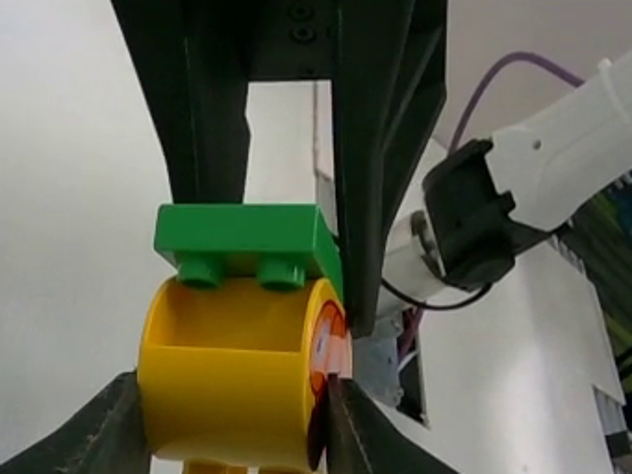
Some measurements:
How far is the spot at pixel column 245, row 295 from me, looking through this camera? Answer: About 140 mm.
How far is the spot at pixel column 501, row 345 from me, looking through this camera? Answer: About 780 mm.
How far is the spot at pixel column 545, row 399 from me, looking through this camera? Answer: About 806 mm.
How far is the spot at pixel column 382, row 139 from me, looking through this camera? Answer: About 165 mm.
How far is the spot at pixel column 371, row 310 from me, looking through this camera? Answer: About 175 mm.
How far is the spot at pixel column 290, row 354 from me, looking through this camera? Answer: About 129 mm.
